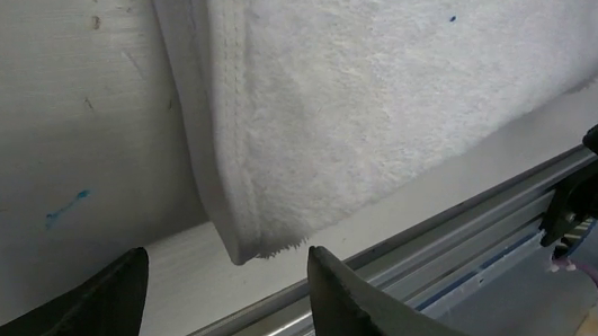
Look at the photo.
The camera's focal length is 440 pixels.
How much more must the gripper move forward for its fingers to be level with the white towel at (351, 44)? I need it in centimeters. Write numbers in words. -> three centimetres
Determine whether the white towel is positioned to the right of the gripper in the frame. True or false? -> true
